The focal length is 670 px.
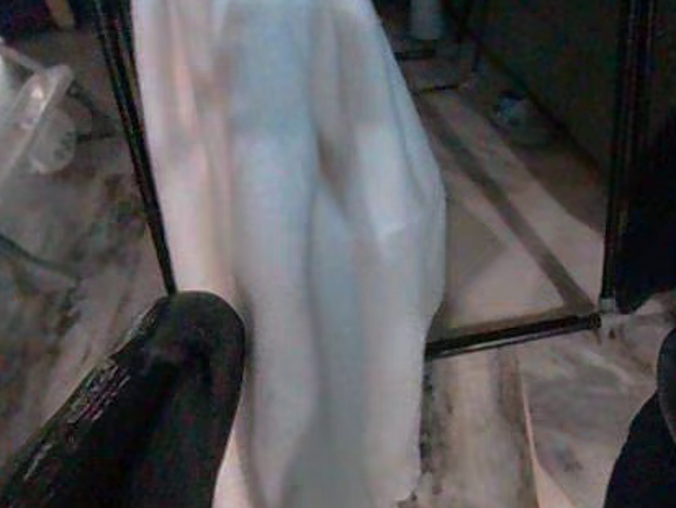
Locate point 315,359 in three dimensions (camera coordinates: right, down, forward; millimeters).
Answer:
(-3, 16, 102)

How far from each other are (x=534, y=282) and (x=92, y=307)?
0.656m

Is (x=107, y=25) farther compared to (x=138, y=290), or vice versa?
(x=138, y=290)

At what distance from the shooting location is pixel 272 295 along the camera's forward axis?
0.100 metres

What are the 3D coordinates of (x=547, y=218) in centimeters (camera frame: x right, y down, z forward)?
(34.7, -5.8, 107.3)

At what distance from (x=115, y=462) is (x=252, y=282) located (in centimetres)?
4.3

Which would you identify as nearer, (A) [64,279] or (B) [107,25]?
(B) [107,25]

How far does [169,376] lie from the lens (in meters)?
0.073

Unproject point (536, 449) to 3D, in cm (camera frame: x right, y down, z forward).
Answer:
(25.1, 24.8, 80.4)

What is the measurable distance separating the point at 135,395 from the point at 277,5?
0.214 feet

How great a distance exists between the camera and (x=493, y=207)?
109.6cm

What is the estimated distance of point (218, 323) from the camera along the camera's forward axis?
8.8 cm

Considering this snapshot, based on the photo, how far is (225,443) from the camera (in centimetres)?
9.2

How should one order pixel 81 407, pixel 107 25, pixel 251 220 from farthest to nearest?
pixel 107 25 > pixel 251 220 > pixel 81 407

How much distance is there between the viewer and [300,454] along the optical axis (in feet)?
0.323

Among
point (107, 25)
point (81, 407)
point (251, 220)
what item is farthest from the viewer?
point (107, 25)

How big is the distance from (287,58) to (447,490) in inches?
29.84

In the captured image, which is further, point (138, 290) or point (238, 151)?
point (138, 290)

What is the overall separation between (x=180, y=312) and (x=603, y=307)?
90.9cm

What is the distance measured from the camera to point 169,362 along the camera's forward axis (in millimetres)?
75

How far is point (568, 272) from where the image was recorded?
98.7 cm

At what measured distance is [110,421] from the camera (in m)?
0.066

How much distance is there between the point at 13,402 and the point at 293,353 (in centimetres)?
93.4
